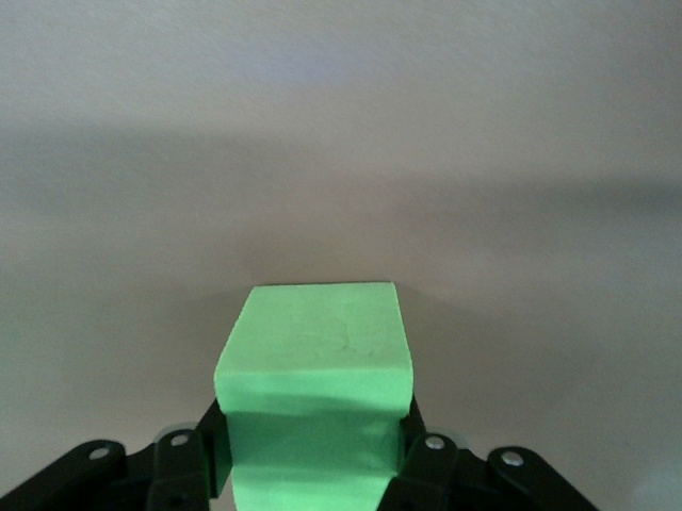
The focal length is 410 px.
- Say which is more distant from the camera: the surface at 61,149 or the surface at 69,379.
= surface at 69,379
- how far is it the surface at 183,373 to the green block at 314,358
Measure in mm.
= 103
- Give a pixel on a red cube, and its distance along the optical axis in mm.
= Not visible.
